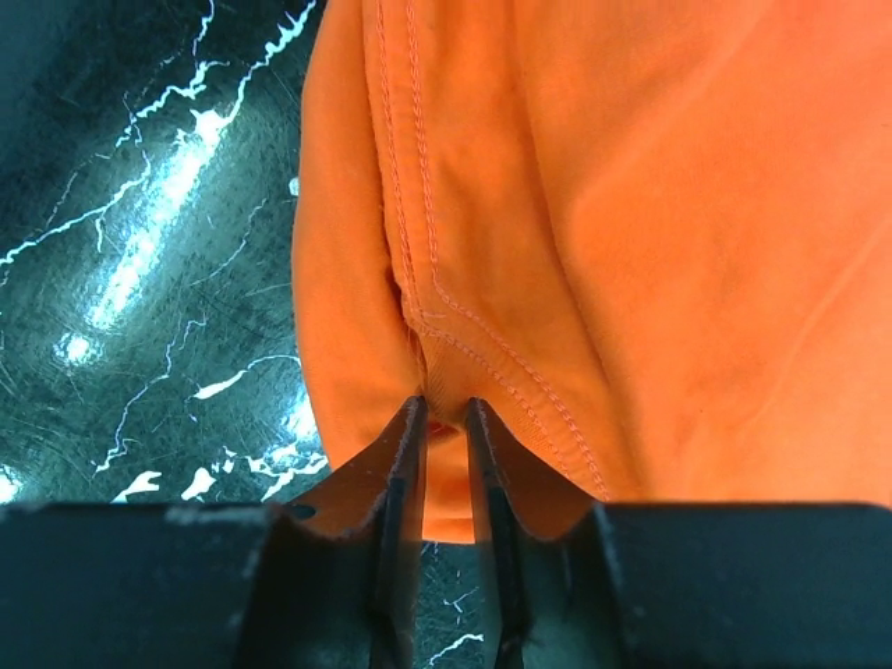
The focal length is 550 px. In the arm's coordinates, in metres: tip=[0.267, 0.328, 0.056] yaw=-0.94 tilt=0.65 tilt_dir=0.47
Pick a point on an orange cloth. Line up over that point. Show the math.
Orange cloth: pixel (600, 216)
Spot straight below the gripper: (444, 409)
Offset right in the image ≈ 0.039 m
Offset up in the image ≈ 0.052 m
Image right, in the arm's axes = (cos(yaw), sin(yaw)) = (cos(-0.94), sin(-0.94)) = (0.590, -0.808)
Image up, in the arm's axes = (-sin(yaw), cos(yaw)) = (0.808, 0.590)
Move = offset right × image right + offset up × image up = 0.039 × (0.590, -0.808) + 0.052 × (0.808, 0.590) = (0.065, -0.001) m
New position = tip + move = (0.267, 0.328) + (0.065, -0.001) = (0.332, 0.327) m
Distance to move = √(0.065² + (-0.001)²) = 0.065 m
Lined up before the move (within 0.02 m)? 0.065 ≥ 0.02, so no
